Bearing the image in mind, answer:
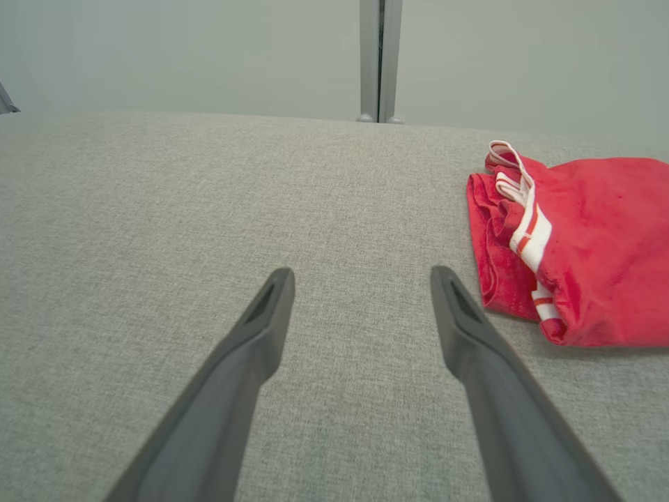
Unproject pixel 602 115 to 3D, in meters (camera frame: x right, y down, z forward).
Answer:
(0.530, -0.269, 0.644)

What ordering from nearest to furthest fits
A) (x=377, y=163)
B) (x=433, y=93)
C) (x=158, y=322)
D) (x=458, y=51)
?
(x=158, y=322)
(x=377, y=163)
(x=458, y=51)
(x=433, y=93)

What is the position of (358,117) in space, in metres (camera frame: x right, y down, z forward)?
(0.054, -0.297, 0.762)

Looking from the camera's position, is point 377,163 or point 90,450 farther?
point 377,163

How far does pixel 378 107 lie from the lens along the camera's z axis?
747 millimetres

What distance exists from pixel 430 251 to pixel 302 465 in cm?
14.6

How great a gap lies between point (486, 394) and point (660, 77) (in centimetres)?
83.8

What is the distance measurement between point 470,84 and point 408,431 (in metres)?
0.696

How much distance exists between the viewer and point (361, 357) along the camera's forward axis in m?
0.180

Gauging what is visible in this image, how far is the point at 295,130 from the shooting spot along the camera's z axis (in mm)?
393

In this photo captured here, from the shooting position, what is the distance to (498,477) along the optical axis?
6.1 cm

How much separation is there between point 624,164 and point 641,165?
11mm

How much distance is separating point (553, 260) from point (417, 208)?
111 mm

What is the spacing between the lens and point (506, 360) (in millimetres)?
73

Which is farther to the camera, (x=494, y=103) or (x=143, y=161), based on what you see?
(x=494, y=103)

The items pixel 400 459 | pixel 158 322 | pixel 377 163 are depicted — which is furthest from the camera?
pixel 377 163

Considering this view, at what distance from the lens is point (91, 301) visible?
0.703ft

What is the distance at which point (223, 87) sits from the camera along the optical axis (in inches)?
30.80

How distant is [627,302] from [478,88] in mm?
627

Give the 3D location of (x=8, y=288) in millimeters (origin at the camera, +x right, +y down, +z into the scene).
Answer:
(-215, 25, 226)

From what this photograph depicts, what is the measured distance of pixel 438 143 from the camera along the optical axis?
358 mm

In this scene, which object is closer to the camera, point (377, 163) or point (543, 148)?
point (377, 163)

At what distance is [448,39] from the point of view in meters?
0.622
